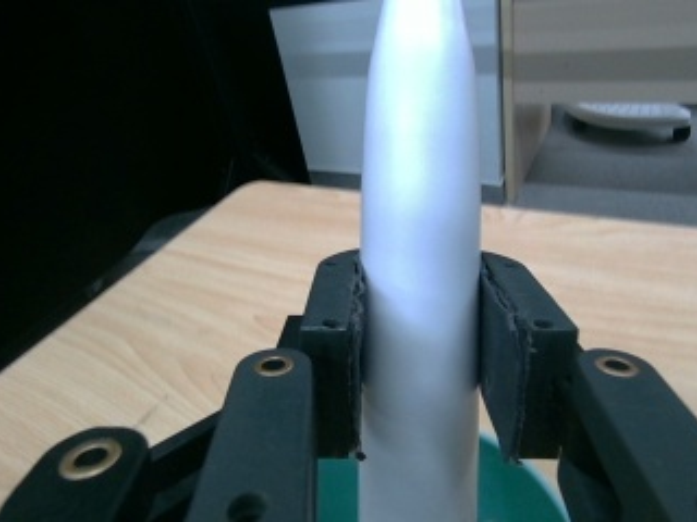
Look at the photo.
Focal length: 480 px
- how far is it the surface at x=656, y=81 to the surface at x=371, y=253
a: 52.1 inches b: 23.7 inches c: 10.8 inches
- a: 52.1 inches
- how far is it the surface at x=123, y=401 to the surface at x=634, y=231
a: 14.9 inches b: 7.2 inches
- a: 14.9 inches
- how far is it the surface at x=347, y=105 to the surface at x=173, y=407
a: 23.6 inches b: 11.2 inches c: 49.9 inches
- c: 49.9 inches
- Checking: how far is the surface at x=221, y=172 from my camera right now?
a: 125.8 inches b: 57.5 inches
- b: 57.5 inches
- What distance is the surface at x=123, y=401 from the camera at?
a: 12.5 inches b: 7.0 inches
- a: 12.5 inches
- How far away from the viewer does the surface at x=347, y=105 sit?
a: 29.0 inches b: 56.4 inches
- b: 56.4 inches
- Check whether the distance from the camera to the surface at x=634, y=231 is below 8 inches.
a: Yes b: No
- b: No
